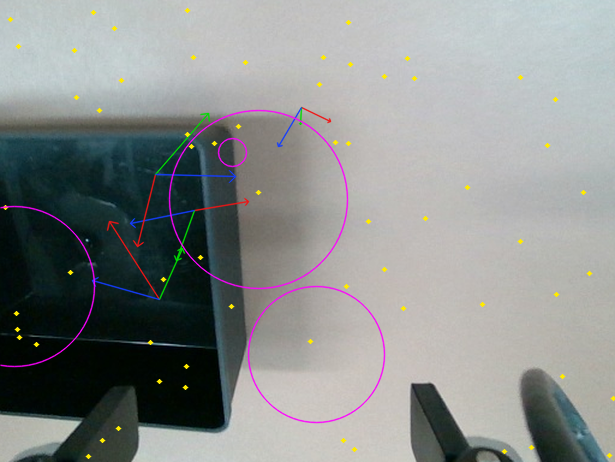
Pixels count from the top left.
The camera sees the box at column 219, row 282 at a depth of 32.9cm.
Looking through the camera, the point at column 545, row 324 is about 42.0cm away.
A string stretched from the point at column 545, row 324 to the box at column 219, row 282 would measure 29.6cm.
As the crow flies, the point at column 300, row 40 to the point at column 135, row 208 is 20.4cm.
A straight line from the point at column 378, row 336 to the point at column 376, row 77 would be 23.5cm long.
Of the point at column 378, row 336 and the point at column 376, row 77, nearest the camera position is the point at column 376, row 77.
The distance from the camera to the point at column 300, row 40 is 35.9cm.
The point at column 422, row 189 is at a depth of 39.0cm.
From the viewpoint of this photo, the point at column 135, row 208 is 41.3cm away.
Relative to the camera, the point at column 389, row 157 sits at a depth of 38.3cm.
